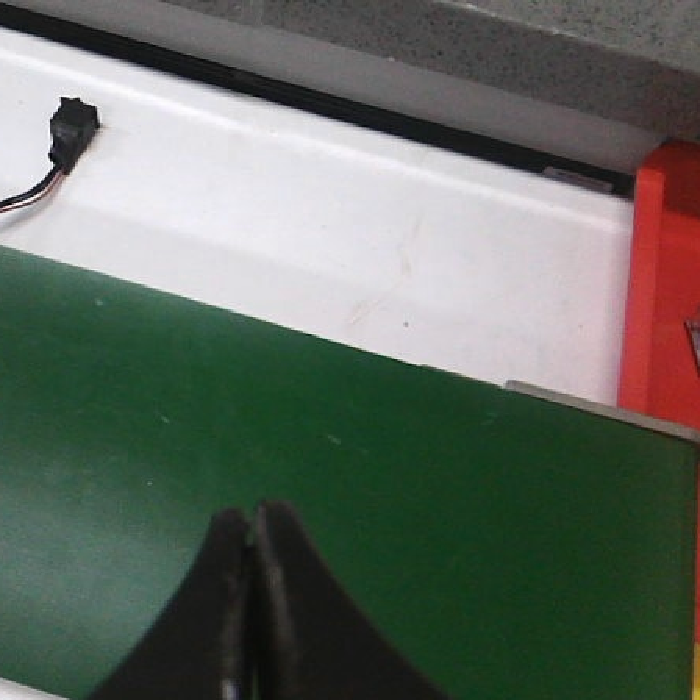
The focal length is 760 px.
Would the horizontal pixel coordinate of the centre be larger than that of the green conveyor belt at pixel (5, 436)?
Answer:
yes
Sorting detections by x ascending, would the green conveyor belt at pixel (5, 436) come before or after an object sitting exactly at the image centre?
Answer:
before
